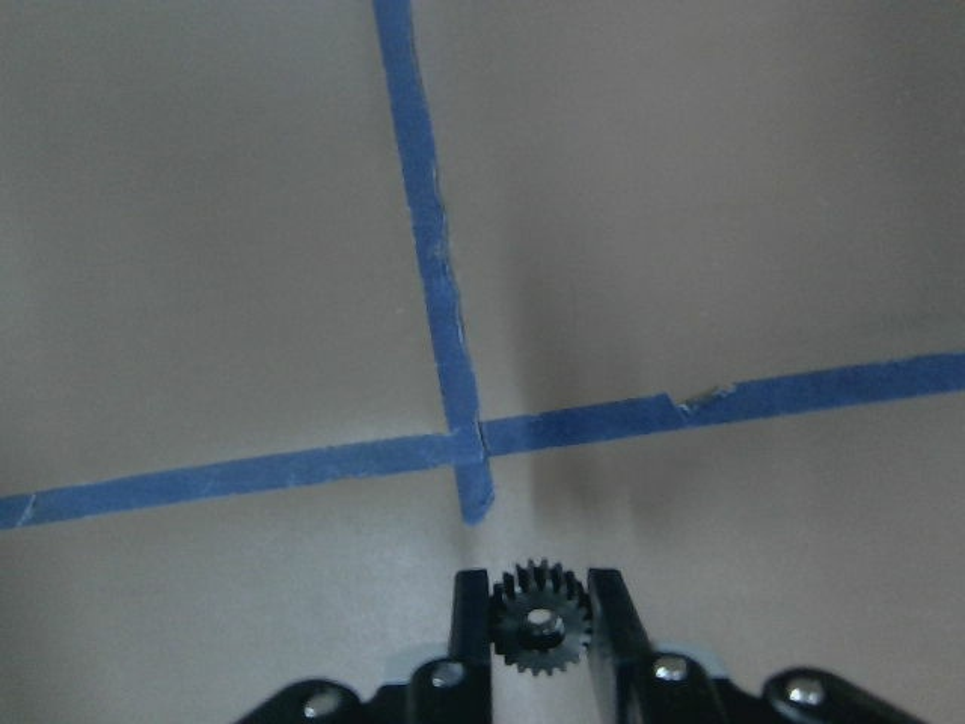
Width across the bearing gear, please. 1.9 cm
